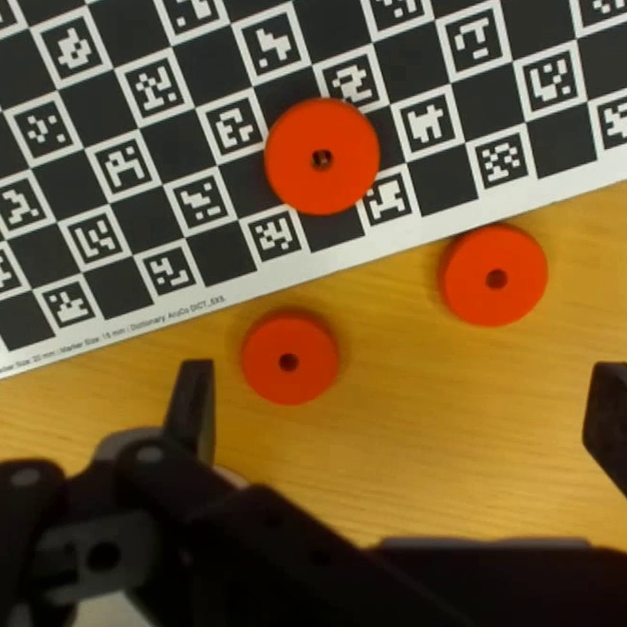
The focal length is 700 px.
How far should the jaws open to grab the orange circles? 37 mm.
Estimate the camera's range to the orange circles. 258 mm.
